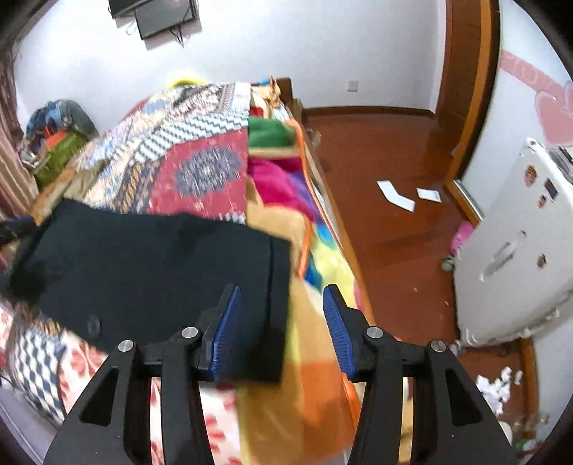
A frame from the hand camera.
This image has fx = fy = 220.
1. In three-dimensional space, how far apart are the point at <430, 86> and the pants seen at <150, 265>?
231.7 centimetres.
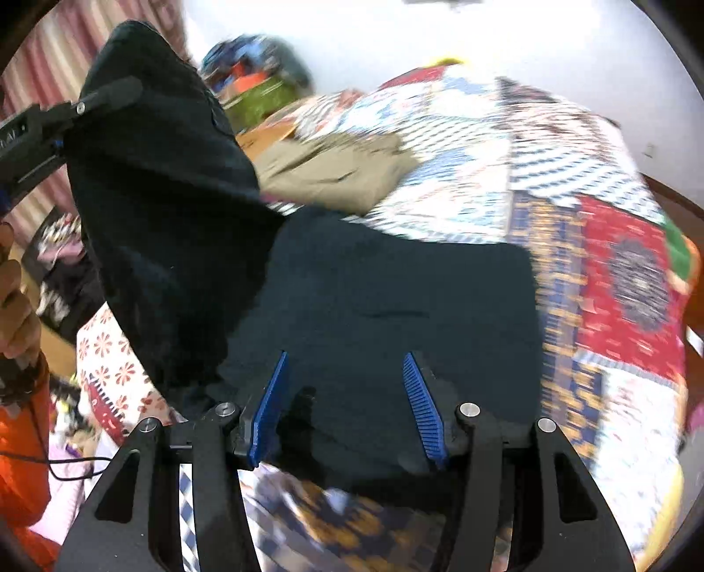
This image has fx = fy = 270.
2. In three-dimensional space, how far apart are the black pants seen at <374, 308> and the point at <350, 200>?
20.1 centimetres.
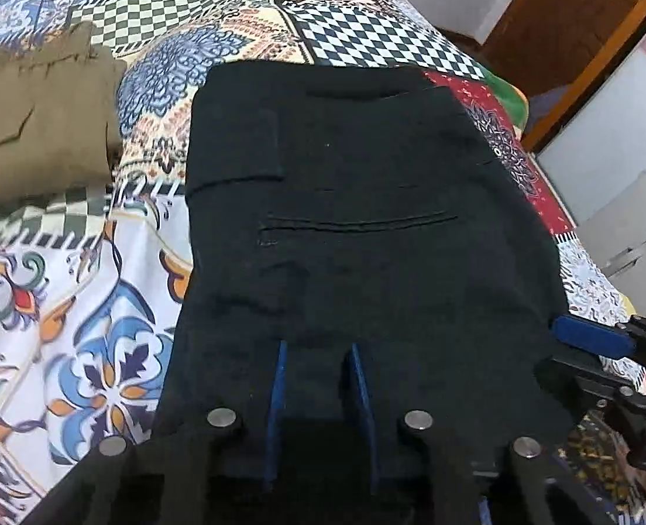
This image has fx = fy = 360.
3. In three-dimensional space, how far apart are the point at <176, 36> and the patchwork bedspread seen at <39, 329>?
26.4 centimetres.
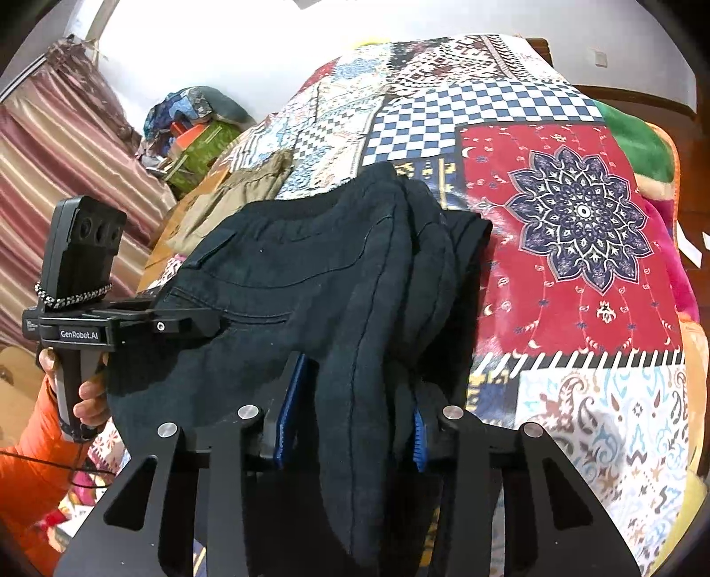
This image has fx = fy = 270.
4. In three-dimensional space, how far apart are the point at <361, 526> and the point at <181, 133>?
192.3 centimetres.
